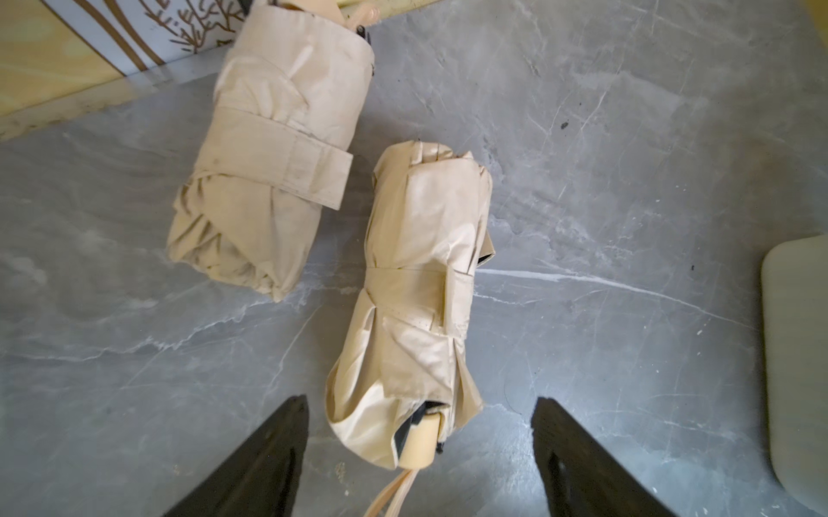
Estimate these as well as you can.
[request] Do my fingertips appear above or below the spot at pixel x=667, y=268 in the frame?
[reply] below
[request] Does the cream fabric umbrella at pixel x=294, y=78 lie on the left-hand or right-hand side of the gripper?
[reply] left
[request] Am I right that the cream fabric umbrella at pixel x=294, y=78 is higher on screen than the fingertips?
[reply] yes
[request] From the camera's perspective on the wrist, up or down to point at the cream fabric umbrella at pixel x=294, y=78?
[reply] up
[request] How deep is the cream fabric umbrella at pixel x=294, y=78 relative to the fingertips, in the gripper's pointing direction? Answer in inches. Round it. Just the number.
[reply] 4
